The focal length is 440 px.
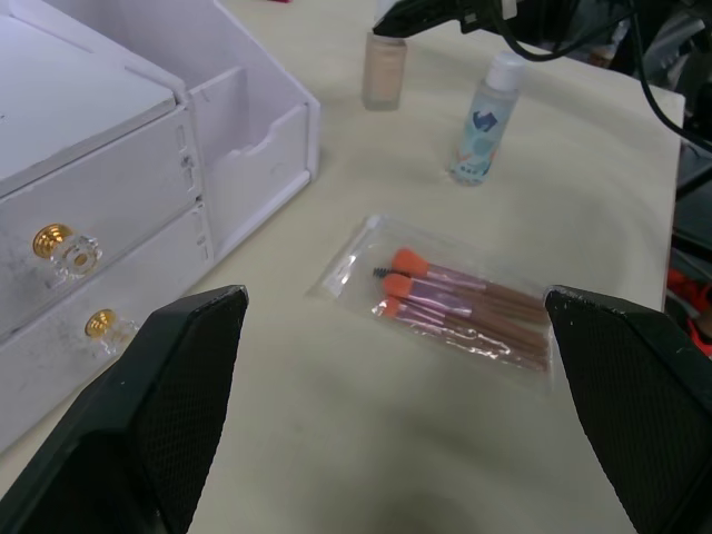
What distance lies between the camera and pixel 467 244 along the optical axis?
32.1cm

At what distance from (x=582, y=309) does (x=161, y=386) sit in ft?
0.252

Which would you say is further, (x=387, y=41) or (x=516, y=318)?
(x=387, y=41)

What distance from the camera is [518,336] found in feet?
0.869

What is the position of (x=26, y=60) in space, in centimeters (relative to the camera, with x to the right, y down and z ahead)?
(-15.2, -9.4, 20.0)

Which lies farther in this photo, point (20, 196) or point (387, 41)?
point (387, 41)

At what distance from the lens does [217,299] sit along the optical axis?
8.5cm

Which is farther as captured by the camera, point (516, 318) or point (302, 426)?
point (516, 318)

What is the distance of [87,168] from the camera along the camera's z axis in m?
0.168

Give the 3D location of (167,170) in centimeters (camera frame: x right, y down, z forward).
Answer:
(-8.8, -4.4, 20.4)

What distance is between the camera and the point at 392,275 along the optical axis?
0.283 meters

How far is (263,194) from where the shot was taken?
0.972ft

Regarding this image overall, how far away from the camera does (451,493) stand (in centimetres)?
20.2

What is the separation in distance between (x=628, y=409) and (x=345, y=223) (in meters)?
0.264

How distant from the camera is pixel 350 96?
0.455 m

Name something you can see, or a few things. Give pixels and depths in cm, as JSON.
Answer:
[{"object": "beige bottle", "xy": [385, 69], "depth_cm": 40.2}]

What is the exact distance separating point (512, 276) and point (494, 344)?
0.063m

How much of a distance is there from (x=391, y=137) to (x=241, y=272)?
20.9 centimetres
